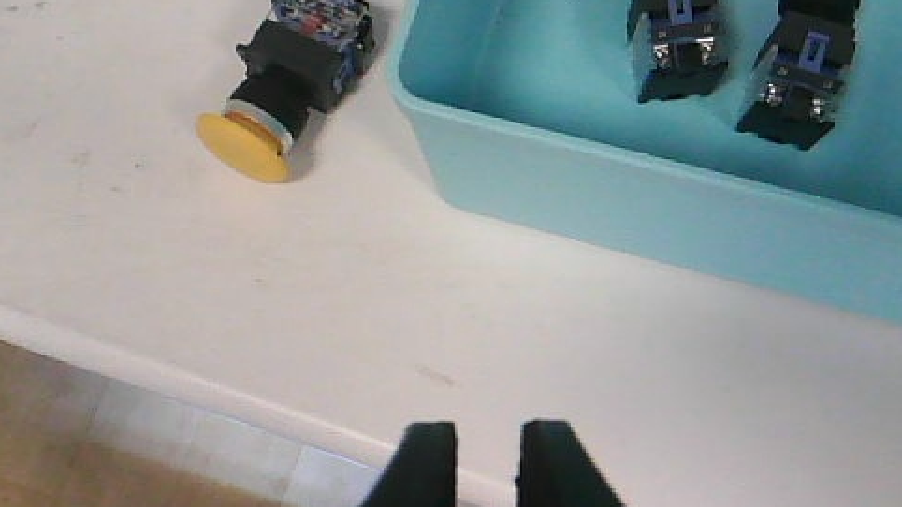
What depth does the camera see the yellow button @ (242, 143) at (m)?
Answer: Approximately 0.344 m.
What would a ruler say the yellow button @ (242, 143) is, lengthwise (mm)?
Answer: Approximately 38 mm.
